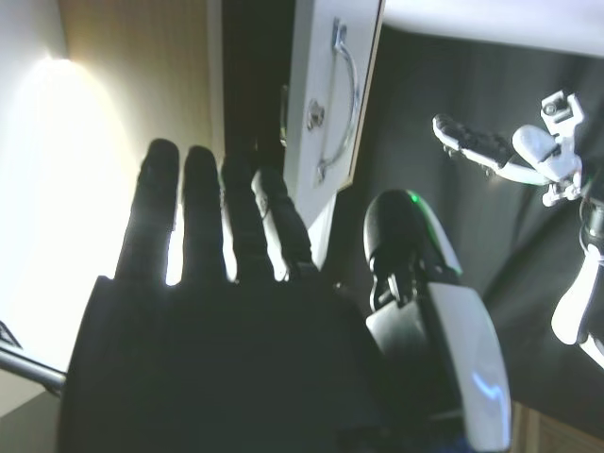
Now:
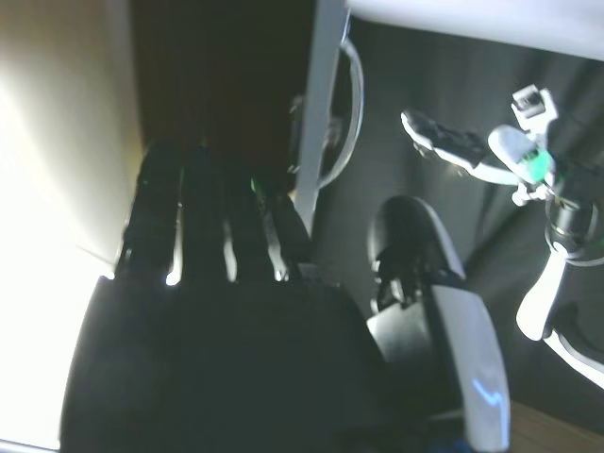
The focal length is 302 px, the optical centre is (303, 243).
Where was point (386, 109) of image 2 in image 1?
[420, 115]
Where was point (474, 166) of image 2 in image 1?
[500, 166]
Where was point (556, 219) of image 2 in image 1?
[589, 221]
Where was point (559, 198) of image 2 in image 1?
[588, 199]
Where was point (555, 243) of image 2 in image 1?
[589, 246]
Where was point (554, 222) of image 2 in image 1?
[587, 224]
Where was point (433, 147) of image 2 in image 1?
[460, 148]
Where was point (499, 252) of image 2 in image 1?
[536, 259]
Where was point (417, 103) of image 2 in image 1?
[452, 109]
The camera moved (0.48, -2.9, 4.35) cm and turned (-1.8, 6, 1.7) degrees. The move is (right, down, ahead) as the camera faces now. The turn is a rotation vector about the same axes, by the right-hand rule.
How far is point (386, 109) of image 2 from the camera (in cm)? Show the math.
In image 1: (420, 115)
Lens distortion: small
Without the rotation = (420, 115) rotated by (1.8, -6, -1.7) degrees = (382, 105)
Shift in x = 382 - 386 = -4 px, too small to triangulate
Estimated depth: about 92.4 cm
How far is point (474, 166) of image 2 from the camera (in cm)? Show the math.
In image 1: (500, 166)
Lens distortion: too large to triangulate
Estimated depth: about 43.3 cm
